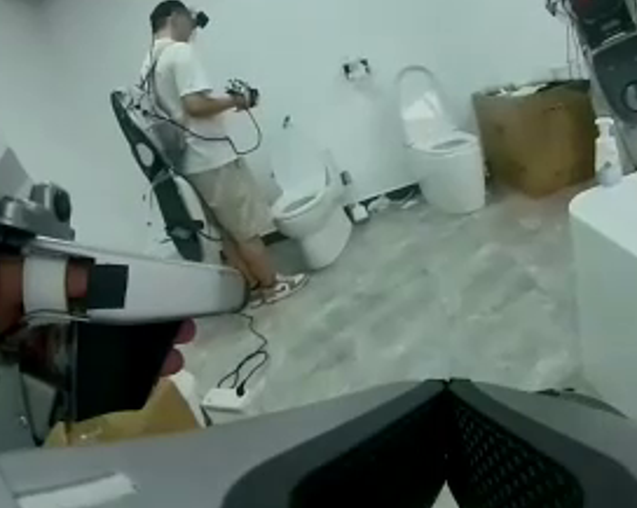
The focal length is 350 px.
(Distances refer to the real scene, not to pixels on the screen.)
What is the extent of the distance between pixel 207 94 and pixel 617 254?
1678 mm

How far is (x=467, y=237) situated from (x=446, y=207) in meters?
0.41

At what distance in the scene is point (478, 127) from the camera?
233.2 cm

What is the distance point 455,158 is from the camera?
1903mm

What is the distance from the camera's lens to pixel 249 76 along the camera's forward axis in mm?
2385

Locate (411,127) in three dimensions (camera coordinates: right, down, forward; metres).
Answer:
(0.586, -0.854, 2.238)

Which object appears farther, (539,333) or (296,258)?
(296,258)

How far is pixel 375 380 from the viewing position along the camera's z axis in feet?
4.04

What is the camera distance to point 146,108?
168.7 centimetres

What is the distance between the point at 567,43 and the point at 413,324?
8.210 ft

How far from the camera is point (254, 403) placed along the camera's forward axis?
140.2 cm

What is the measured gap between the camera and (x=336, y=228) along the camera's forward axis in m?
2.29

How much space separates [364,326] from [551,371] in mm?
800

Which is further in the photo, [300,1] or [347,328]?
[300,1]

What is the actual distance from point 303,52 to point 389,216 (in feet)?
4.25

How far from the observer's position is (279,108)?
8.072 feet

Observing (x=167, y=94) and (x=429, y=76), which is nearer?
(x=167, y=94)

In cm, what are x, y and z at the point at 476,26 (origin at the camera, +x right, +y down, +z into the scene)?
(102.7, -164.5, 204.8)

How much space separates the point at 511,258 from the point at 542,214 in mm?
450

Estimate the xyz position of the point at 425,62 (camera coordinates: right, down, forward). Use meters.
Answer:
(0.678, -1.363, 2.209)

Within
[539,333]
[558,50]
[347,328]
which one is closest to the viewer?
[539,333]

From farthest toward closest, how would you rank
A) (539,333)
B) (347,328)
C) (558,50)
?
(558,50) → (347,328) → (539,333)

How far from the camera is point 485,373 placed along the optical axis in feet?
3.36
